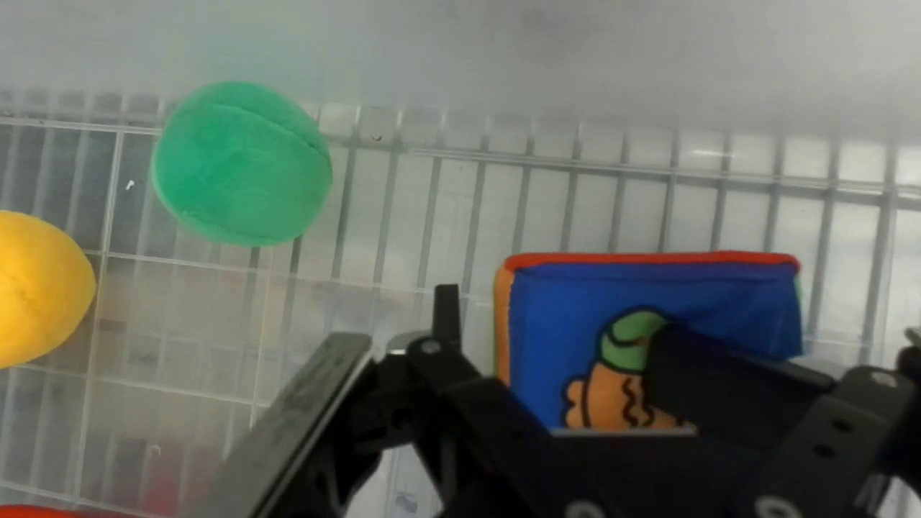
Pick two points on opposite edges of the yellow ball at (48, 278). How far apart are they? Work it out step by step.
Physical span ≈ 5.6 cm
Opposite edges: (48, 223), (48, 352)
Span in pixels = 352 - 223 = 129 px
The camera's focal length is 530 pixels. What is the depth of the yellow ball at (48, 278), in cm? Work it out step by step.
Depth = focal length · physical span / span in pixels = 530 · 5.6 / 129 = 23.0 cm
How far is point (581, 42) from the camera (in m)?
0.165
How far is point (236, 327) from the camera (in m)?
0.249
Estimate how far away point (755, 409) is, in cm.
9.9
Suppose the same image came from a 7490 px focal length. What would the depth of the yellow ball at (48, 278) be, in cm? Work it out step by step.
Depth = focal length · physical span / span in pixels = 7490 · 5.6 / 129 = 325.1 cm
